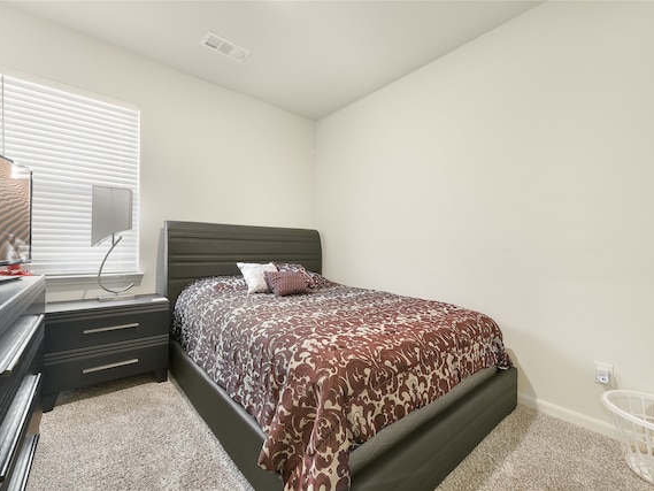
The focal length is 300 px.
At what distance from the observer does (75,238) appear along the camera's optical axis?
2.42 metres

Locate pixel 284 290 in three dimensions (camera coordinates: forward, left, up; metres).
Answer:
(2.43, 0.34, -0.36)

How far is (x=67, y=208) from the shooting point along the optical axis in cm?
238

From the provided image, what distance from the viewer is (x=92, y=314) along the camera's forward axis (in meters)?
2.06

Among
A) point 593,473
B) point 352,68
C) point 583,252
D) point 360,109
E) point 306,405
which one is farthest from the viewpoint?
point 360,109

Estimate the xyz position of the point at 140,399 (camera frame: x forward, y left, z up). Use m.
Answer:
(2.08, 1.30, -1.07)

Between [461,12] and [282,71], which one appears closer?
[461,12]

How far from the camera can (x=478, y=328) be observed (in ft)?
5.94

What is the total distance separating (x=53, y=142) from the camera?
91.7 inches

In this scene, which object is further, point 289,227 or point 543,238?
point 289,227

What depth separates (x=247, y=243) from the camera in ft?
10.3

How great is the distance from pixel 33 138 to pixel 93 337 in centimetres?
157

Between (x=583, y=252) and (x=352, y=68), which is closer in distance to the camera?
(x=583, y=252)

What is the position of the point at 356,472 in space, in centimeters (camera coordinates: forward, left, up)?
(109, -11, -83)

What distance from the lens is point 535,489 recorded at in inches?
53.5

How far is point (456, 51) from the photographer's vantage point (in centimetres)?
247

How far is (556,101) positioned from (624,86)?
32cm

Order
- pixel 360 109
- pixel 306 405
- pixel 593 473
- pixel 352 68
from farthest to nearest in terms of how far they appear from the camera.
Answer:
pixel 360 109
pixel 352 68
pixel 593 473
pixel 306 405

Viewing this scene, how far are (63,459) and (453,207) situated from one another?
9.57 ft

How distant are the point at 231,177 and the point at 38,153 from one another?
1510 mm

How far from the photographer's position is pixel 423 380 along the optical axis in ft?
4.54

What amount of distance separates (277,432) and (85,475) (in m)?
1.05

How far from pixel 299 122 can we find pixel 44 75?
2378mm
